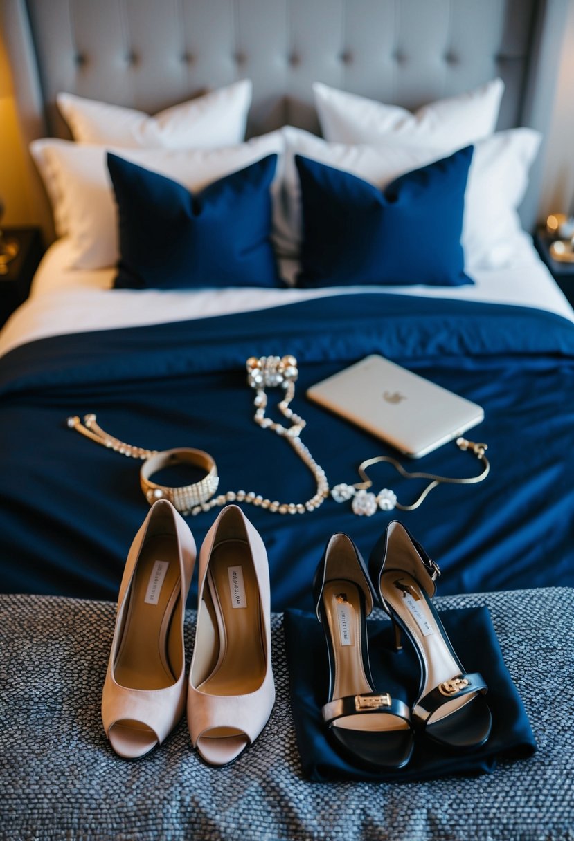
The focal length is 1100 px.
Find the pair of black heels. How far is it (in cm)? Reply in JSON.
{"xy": [424, 626], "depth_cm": 110.5}
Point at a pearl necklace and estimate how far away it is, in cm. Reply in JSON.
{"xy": [209, 485], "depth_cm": 123.7}
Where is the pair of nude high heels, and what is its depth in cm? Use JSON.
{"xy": [215, 649], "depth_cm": 112.3}
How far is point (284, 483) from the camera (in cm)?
127.0
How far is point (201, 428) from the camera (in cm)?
136.1
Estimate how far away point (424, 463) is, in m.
1.30
